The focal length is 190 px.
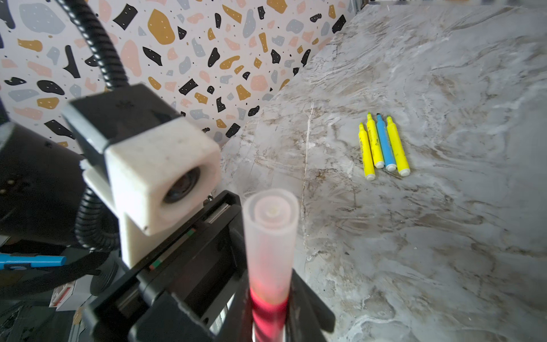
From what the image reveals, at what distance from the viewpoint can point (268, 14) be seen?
0.56 metres

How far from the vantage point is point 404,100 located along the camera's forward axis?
0.38m

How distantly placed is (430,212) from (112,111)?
0.36 m

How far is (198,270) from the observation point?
4.50 inches

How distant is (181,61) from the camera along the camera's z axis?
0.53 m

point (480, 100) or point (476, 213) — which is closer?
point (476, 213)

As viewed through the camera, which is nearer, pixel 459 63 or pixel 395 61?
pixel 459 63

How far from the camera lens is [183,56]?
52.3cm

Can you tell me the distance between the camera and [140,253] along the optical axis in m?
0.10

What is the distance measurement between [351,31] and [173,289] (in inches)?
27.99

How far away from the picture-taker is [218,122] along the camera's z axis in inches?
25.79

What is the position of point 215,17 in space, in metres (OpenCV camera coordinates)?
(-0.142, -0.377, 0.508)

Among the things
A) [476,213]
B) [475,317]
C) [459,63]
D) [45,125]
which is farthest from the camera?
[45,125]

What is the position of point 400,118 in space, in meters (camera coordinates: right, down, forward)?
(0.246, -0.090, 0.361)

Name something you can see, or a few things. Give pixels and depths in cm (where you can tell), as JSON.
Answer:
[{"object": "blue pen", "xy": [384, 145], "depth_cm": 33.7}, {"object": "cap", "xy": [270, 236]}]

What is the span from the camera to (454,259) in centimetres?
23.6

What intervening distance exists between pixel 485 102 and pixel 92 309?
0.50 m

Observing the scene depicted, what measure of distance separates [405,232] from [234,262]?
10.12 inches
